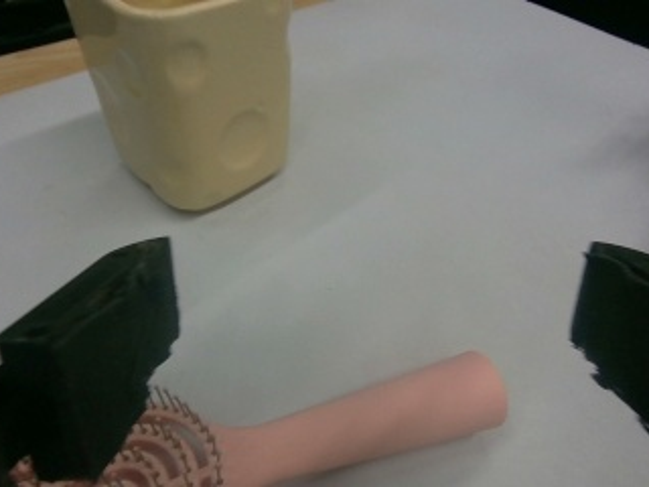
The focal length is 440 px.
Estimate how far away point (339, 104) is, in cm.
33.3
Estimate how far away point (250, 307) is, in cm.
21.2
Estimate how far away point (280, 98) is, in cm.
22.8
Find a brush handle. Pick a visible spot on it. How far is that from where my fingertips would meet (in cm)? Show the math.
Where the fingertips would meet: at (372, 273), depth ≈ 11.4 cm
Brush handle: at (443, 400), depth ≈ 16.3 cm
Ahead = object depth − fingertip depth = 16.3 − 11.4 = 4.9 cm
Right of the fingertips ≈ 3.0 cm
Down from the fingertips ≈ 5.1 cm
Distance = √(ahead² + right² + down²) = √(4.9² + 3.0² + 5.1²) = 7.7 cm
